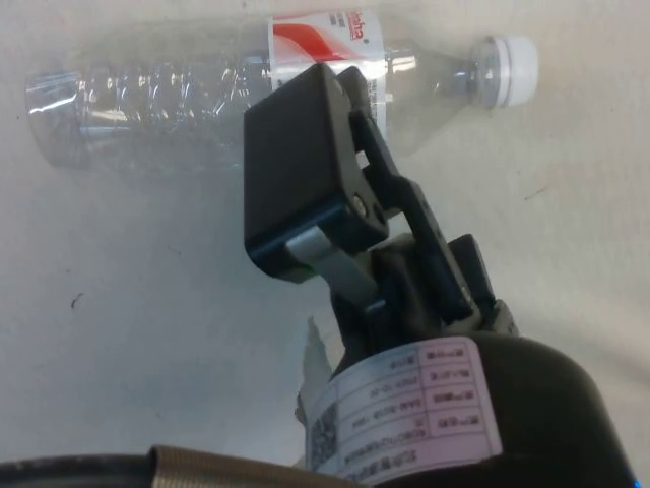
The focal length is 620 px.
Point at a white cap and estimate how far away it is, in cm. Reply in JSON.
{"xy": [506, 61], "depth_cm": 28.0}
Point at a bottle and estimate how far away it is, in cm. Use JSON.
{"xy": [154, 99], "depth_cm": 26.7}
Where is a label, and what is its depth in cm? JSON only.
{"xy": [343, 40], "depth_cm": 26.2}
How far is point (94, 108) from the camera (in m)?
0.276
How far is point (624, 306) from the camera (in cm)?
44.1
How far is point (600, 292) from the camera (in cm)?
43.1
